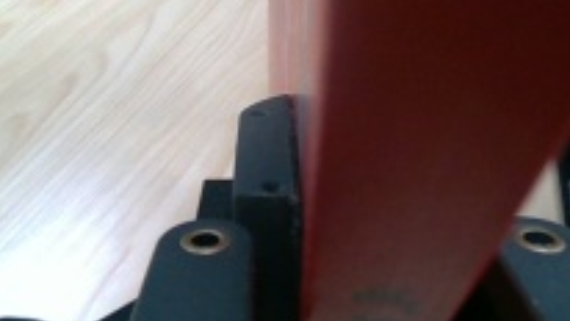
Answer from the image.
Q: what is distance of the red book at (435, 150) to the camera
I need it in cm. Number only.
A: 5.0
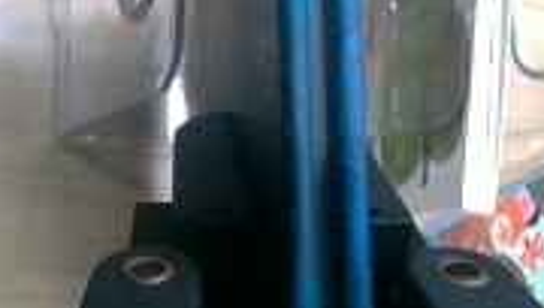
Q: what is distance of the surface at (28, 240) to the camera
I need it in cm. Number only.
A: 32.2
